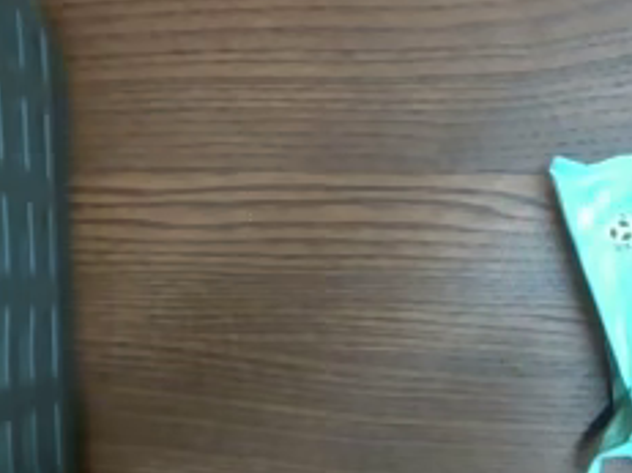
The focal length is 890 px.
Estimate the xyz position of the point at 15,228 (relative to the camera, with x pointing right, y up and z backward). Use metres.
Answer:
(-0.105, 0.003, -0.312)

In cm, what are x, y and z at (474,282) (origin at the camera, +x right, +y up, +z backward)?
(6.3, -1.9, -35.2)

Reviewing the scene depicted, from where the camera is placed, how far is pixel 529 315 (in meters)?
0.348

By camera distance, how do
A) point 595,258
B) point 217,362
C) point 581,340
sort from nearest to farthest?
point 595,258, point 581,340, point 217,362

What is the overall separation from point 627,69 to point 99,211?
0.223 meters

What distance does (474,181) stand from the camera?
0.354 m

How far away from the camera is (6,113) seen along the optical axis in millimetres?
310

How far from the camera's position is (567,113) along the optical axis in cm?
35.0

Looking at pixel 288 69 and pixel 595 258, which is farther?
pixel 288 69

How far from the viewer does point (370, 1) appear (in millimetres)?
365

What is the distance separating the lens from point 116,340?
37.6 cm

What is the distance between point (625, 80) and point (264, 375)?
186mm

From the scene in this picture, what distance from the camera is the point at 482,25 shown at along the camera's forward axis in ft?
1.171

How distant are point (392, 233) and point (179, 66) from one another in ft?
0.375

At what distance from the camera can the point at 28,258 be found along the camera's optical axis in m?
0.327

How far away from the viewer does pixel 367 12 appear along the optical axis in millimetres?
365

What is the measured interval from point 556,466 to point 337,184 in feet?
0.463

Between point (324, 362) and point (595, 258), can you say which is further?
point (324, 362)

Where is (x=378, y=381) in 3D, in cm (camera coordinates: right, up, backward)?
(2.6, -5.8, -35.6)

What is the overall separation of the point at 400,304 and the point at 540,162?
0.079 metres

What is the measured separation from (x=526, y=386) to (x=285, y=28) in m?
0.175

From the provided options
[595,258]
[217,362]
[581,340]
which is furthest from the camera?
[217,362]
